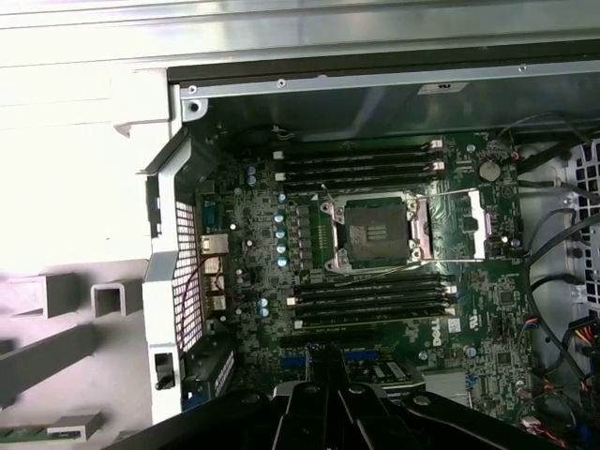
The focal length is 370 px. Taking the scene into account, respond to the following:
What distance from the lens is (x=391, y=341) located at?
0.35 meters

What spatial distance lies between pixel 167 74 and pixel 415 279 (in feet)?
0.89

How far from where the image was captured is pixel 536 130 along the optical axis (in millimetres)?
366

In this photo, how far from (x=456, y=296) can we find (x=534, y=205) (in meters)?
0.13

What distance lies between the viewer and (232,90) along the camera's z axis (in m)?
0.21

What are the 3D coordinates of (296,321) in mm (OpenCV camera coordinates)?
(-1, 80, 336)

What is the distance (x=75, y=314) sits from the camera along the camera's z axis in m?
0.36

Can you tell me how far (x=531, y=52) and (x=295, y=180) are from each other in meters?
0.20

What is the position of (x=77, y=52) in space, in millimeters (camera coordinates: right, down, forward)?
(-225, -184, 375)

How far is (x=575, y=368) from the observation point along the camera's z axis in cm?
33.9

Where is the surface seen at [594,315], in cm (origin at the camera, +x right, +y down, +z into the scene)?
(28.3, 7.9, 35.0)

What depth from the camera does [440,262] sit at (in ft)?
1.17

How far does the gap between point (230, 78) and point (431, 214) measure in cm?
23.5

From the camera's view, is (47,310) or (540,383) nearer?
(47,310)

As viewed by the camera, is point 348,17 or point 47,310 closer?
point 47,310

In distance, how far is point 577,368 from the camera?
1.111 ft

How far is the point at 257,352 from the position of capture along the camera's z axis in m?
0.35

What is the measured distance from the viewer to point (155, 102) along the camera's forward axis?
205mm

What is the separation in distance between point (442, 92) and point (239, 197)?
196mm

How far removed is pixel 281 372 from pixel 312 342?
41mm
